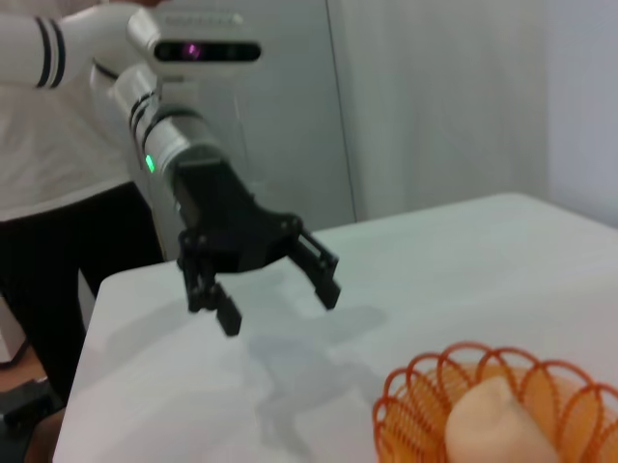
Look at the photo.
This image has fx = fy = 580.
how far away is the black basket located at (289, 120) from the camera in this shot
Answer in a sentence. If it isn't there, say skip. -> skip
the depth at the basket located at (423, 417)? Answer in a sentence. If it isn't there, say skip. -> The distance from the camera to the basket located at (423, 417) is 35.8 centimeters.
